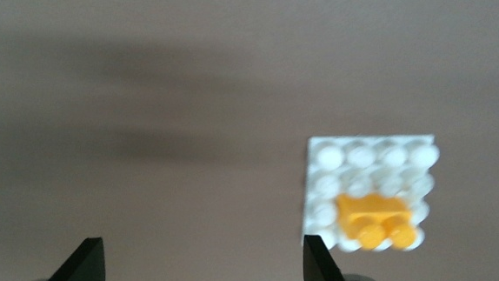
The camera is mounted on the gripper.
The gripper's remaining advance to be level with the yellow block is 15.3 cm.
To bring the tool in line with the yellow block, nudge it right.
